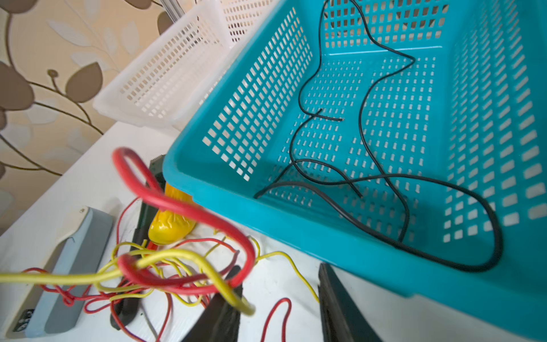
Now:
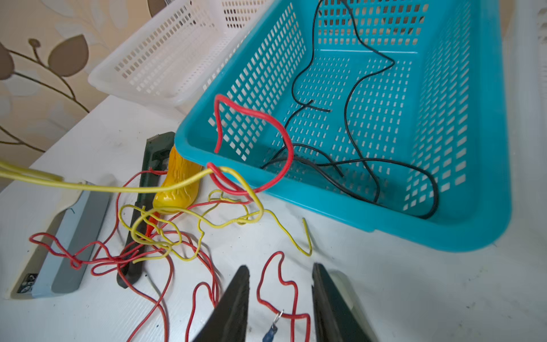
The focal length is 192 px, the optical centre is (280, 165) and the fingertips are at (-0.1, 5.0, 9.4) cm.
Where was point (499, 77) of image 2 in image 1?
out of view
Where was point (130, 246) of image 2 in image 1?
[126, 279]
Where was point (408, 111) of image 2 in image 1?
[436, 113]
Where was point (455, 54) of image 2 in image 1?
[498, 40]
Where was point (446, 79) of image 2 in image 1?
[489, 72]
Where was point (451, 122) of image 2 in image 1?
[507, 127]
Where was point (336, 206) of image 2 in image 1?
[355, 253]
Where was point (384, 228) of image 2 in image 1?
[424, 290]
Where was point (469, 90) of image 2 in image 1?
[529, 83]
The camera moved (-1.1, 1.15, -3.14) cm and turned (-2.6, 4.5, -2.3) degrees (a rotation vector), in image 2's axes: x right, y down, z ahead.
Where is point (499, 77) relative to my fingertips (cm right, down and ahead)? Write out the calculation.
Same point in image 1: out of view, so can't triangulate
Estimated depth ~ 13.8 cm
Right of the camera ~ 15.8 cm
Down from the camera ~ -6.0 cm
From the fingertips = (right, down, depth) - fingertips = (15.8, -6.0, 13.8) - (-0.1, 5.0, 9.4) = (15.9, -11.0, 4.4) cm
Is that point where the fingertips would close? no
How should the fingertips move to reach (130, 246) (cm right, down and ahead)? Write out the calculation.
Same point in image 1: (126, 279)
Lens distortion: small
Without the rotation = (126, 279) rotated by (2.6, -4.5, 2.3) degrees = (99, 268)
Parallax in x = 99 - 130 = -31 px
Pixels from centre = 99 - 280 = -181 px
Depth = (focal length * move right - pixels from centre * move ahead) / parallax = (192 * (-1.1) - (-181) * (-3.14)) / (-31) = (-211.2 - 568.34) / (-31) = -779.54 / (-31) = 25.1 cm
Right of the camera ~ -19.8 cm
Down from the camera ~ 10.0 cm
From the fingertips = (right, down, depth) - fingertips = (-19.8, 10.0, 25.1) - (-0.1, 5.0, 9.4) = (-19.7, 5.0, 15.7) cm
Is that point where the fingertips would close? no
